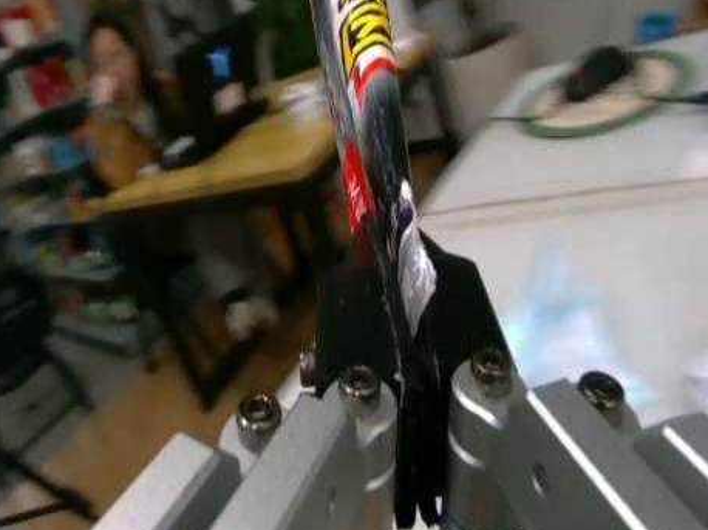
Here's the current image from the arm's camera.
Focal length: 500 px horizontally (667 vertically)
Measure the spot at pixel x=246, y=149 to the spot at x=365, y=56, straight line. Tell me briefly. Best guess: 4.4 feet.
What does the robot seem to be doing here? Picking up or moving a packaged item
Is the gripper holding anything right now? Yes, it is gripping a dark, shiny wrapper-like item with yellow, red and white markings.
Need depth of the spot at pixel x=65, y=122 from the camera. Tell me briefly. 7.9 feet or so.
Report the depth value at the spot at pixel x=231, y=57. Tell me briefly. 5.1 feet from the camera.
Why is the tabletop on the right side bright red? It isn't red; it's white.
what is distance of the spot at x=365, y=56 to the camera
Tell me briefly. About 0.4 feet from the camera.
